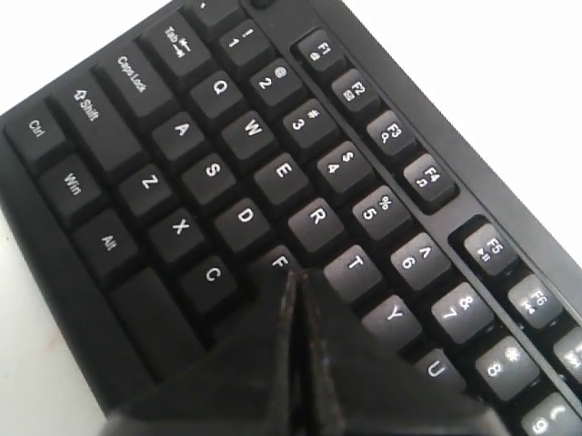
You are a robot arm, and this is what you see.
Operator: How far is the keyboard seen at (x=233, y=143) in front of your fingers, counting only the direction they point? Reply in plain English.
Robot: Along the gripper's pointing direction, the keyboard seen at (x=233, y=143) lies ahead of the fingertips by 1.9 in.
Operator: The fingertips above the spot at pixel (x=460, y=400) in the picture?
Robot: Yes.
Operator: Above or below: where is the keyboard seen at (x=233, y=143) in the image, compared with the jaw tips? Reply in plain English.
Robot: The keyboard seen at (x=233, y=143) appears above the jaw tips in the image.
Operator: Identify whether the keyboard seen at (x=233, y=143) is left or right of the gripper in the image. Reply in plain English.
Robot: Relative to my fingers, the keyboard seen at (x=233, y=143) is on my left.
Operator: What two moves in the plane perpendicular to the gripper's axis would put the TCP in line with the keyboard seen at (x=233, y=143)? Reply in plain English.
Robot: To center the keyboard seen at (x=233, y=143) on the tool axis, the gripper moves 0.8 in left and 1.5 in up.
